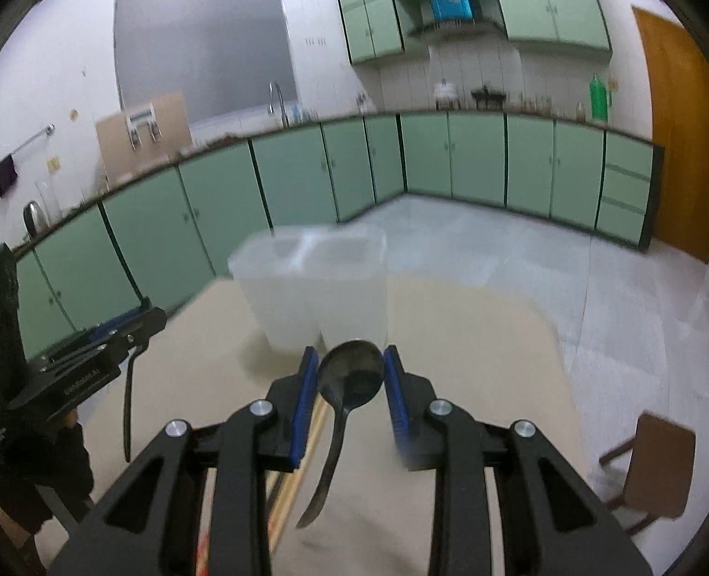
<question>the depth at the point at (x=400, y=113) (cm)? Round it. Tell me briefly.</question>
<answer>Its depth is about 205 centimeters.</answer>
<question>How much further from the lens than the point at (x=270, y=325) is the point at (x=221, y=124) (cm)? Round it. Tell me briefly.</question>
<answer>131 centimeters, approximately.</answer>
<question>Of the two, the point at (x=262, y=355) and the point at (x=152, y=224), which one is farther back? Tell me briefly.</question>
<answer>The farther one is the point at (x=152, y=224).</answer>
